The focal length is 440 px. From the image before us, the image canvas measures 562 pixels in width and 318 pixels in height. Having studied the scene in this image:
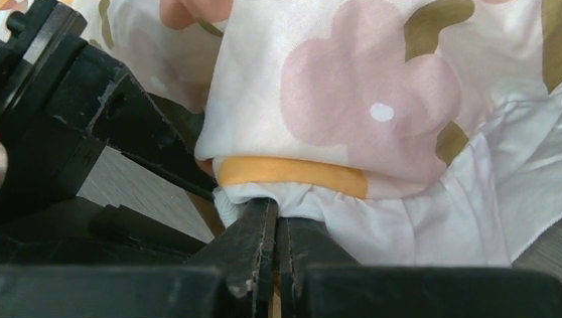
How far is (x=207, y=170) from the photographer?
0.14 m

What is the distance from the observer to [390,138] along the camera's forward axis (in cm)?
12.5

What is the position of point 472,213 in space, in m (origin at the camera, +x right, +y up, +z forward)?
(0.063, -0.018, 0.143)

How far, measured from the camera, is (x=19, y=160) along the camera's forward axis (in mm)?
114

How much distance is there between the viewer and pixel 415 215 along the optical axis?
0.13m

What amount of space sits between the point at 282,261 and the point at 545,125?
15.0 centimetres

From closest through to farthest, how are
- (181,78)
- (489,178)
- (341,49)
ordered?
(341,49), (489,178), (181,78)

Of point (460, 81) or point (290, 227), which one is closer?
point (290, 227)

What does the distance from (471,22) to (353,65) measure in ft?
0.16

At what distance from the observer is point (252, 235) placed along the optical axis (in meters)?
0.10

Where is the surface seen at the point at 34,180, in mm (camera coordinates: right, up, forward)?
(-72, -6, 127)

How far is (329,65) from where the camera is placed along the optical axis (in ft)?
0.41

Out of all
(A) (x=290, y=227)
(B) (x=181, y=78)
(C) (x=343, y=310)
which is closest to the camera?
(C) (x=343, y=310)

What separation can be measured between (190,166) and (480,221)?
0.340ft

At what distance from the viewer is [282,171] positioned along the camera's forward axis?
0.12 meters

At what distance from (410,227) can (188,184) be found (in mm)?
83

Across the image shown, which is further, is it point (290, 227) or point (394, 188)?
point (394, 188)

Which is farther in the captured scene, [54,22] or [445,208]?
[445,208]

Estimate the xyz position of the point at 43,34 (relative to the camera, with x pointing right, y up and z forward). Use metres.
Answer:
(-0.062, 0.032, 0.113)

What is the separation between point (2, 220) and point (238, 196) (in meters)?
0.06

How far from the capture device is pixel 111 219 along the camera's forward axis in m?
0.15

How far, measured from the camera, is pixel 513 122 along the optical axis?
0.557ft
